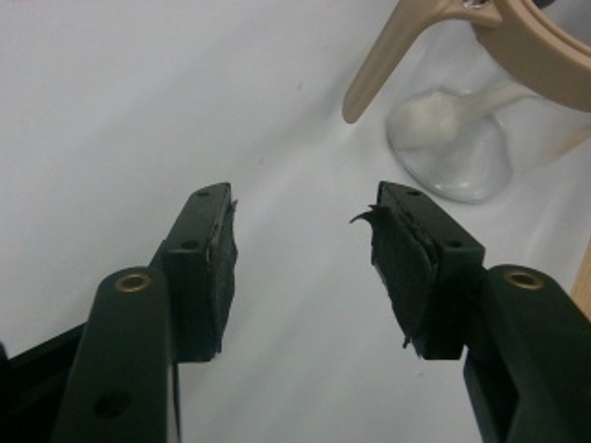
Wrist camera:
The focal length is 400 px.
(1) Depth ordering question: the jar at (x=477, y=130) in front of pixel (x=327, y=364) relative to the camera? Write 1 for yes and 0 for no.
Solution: 0
